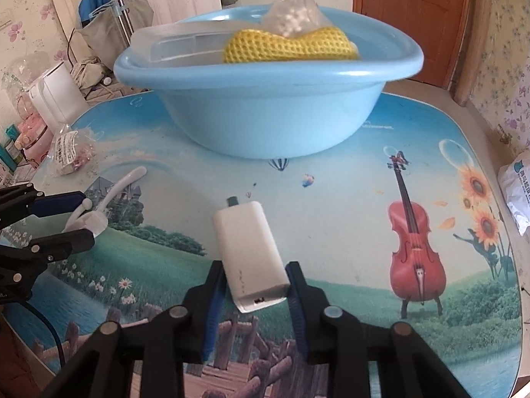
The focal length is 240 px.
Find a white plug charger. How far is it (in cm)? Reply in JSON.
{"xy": [257, 278], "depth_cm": 10.9}
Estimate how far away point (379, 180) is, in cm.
16.4
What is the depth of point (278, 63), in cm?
8.3
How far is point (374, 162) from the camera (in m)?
0.175
